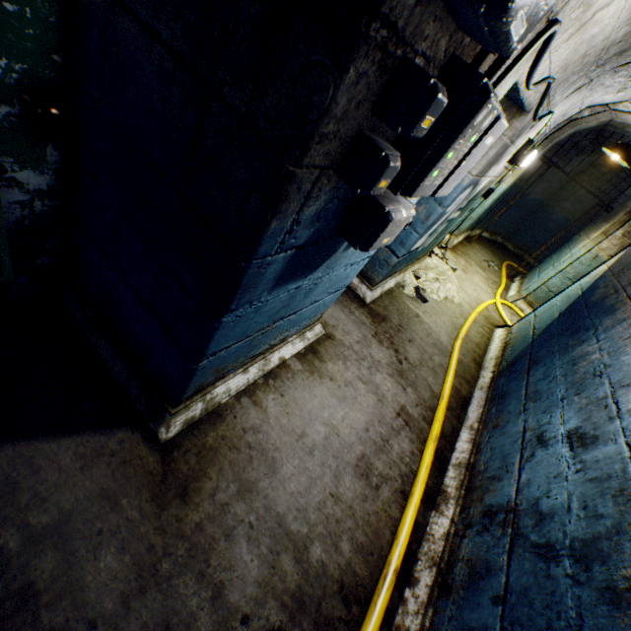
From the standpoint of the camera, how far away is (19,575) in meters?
1.19

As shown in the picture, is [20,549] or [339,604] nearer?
[20,549]

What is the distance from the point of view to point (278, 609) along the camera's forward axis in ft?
4.95

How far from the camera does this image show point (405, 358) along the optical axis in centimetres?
334

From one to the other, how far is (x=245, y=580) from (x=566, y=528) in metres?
1.55

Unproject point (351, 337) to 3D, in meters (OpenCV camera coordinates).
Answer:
(0.35, 0.22, 3.10)

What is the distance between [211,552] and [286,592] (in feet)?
1.40

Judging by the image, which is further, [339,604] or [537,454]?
[537,454]

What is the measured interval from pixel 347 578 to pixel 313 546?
25 centimetres

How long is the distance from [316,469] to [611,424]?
1742 mm

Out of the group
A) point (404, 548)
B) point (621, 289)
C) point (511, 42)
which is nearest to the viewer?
point (511, 42)

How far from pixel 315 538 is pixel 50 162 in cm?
229

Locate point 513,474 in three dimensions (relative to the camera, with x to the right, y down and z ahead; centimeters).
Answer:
(131, 105, 208)

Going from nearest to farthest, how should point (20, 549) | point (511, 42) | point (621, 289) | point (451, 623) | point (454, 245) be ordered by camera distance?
point (511, 42)
point (20, 549)
point (451, 623)
point (621, 289)
point (454, 245)

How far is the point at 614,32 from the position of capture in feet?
5.87

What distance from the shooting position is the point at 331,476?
208cm

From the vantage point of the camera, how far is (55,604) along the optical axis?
3.91ft

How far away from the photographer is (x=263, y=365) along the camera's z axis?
2.25 metres

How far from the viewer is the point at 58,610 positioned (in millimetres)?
1185

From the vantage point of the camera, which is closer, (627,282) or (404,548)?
(404,548)

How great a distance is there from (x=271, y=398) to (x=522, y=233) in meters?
10.3

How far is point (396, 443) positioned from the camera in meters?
2.54

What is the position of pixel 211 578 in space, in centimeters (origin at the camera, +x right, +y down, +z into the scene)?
(-48, 122, 146)
